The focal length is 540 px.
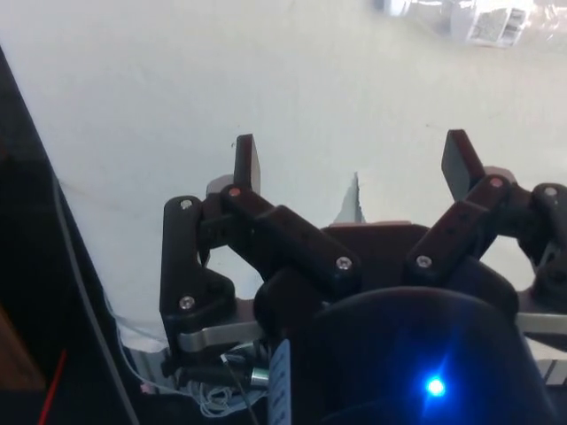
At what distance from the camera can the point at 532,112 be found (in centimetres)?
61.1

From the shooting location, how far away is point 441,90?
593 mm

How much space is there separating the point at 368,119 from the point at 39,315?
893 millimetres

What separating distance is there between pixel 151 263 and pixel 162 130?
9.11 inches

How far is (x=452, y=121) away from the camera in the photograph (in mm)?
619

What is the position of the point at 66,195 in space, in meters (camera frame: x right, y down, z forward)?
(-0.281, -0.034, 0.694)

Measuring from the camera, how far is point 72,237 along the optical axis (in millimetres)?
766

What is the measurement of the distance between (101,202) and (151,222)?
0.068 meters

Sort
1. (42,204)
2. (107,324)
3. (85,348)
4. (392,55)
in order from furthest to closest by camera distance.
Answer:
(42,204) > (85,348) > (107,324) > (392,55)

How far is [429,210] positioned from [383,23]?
0.264 meters

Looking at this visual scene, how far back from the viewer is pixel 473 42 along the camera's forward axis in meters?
0.494

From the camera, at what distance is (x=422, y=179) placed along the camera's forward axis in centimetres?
67.4

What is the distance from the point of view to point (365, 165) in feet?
2.165

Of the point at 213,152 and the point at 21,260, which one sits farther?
the point at 21,260

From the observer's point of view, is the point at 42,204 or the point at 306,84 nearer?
the point at 306,84

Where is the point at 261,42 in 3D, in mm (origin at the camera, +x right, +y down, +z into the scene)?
(-24, -185, 556)

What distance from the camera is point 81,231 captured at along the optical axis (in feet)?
2.417

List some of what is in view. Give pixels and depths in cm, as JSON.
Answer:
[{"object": "bottle", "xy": [484, 18], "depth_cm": 47.6}]
